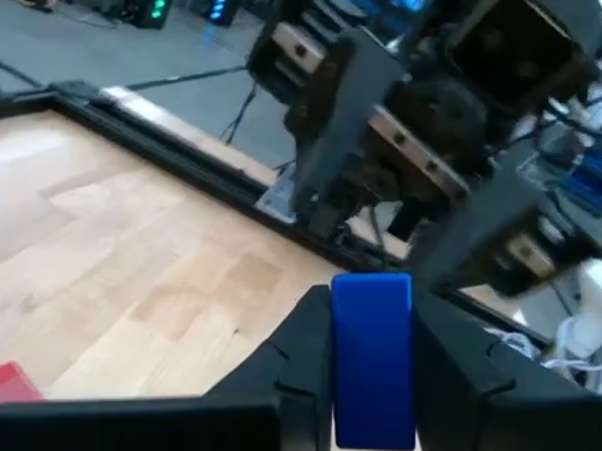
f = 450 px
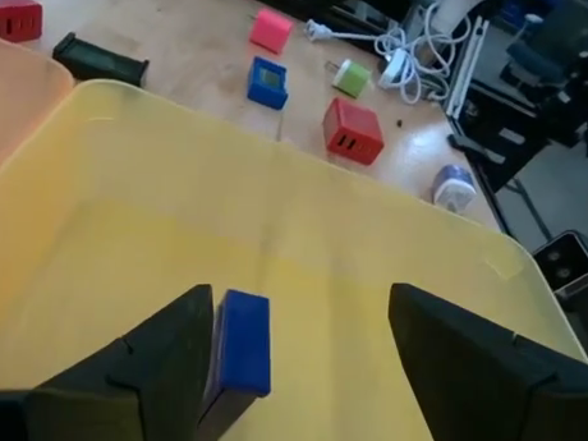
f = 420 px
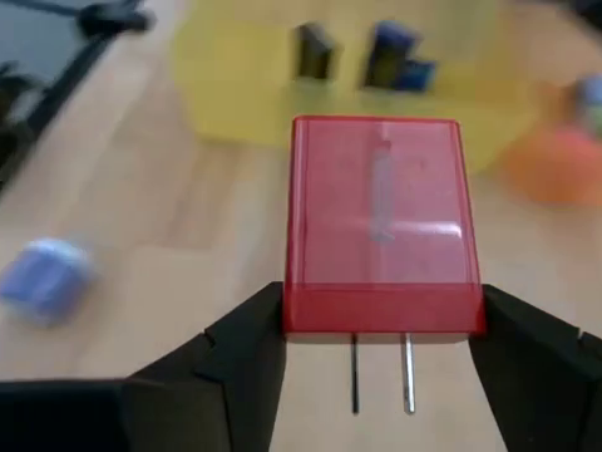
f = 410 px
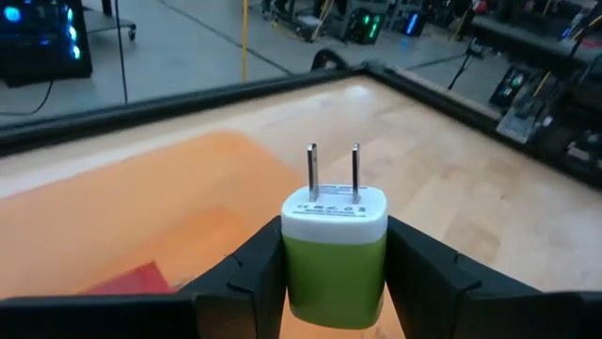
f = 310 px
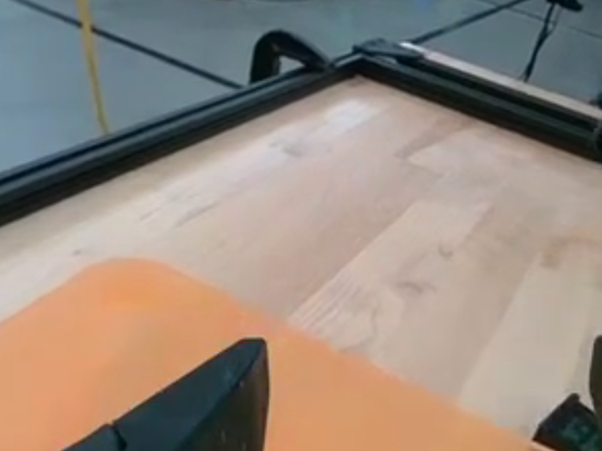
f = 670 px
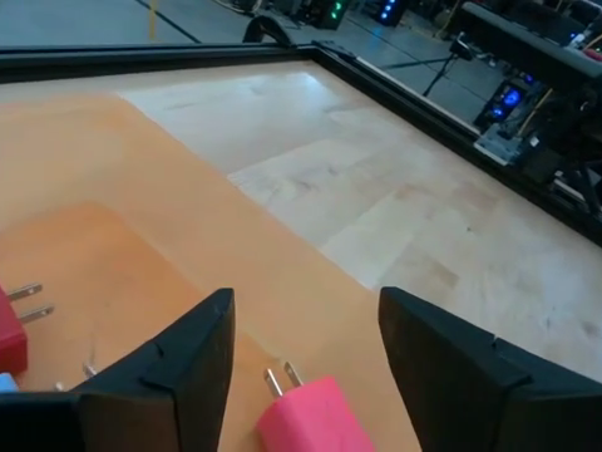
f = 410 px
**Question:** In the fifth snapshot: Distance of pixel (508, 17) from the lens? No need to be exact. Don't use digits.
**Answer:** Four hundred ninety-eight centimetres.

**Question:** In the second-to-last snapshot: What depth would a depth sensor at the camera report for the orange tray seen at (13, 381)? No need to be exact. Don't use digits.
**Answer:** Twenty-eight centimetres.

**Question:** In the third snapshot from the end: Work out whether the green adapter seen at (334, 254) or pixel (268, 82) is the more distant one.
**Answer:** Pixel (268, 82).

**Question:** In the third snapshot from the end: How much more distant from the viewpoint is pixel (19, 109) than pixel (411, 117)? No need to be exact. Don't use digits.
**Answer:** One hundred eleven centimetres.

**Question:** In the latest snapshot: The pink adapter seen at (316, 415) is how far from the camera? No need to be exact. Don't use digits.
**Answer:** Sixteen centimetres.

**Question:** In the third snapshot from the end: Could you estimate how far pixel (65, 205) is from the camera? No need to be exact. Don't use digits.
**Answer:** Twenty-two centimetres.

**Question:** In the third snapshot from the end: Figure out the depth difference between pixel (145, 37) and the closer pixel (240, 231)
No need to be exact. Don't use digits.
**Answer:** Two hundred sixty-four centimetres.

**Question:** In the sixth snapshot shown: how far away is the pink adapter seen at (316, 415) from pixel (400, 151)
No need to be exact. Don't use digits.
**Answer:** Forty centimetres.

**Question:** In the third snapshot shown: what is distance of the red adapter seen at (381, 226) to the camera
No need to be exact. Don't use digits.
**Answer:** Nine centimetres.

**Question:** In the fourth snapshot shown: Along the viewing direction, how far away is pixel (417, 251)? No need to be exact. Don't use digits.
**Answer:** Eight centimetres.

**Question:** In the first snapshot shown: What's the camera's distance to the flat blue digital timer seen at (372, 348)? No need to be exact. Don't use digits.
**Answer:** Nine centimetres.

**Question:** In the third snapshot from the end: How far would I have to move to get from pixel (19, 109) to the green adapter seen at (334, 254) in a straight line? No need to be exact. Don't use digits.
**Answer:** Two hundred twenty-three centimetres.

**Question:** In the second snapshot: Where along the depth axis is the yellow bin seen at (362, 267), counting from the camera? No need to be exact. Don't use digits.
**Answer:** Twenty-six centimetres.

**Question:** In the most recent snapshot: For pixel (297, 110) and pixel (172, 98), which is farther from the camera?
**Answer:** Pixel (297, 110).

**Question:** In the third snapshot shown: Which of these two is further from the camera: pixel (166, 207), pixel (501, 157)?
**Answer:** Pixel (501, 157).

